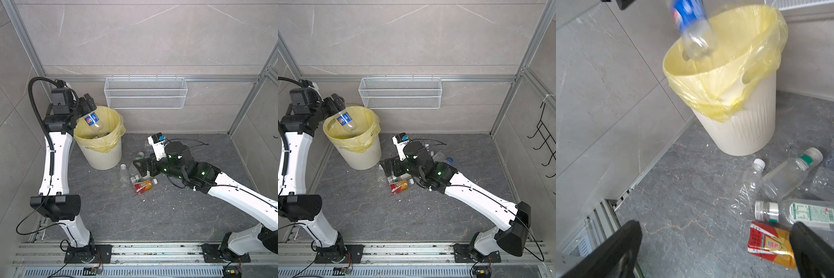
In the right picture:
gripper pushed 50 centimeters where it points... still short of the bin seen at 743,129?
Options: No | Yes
No
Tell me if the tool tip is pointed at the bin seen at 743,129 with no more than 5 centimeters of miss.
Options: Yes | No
No
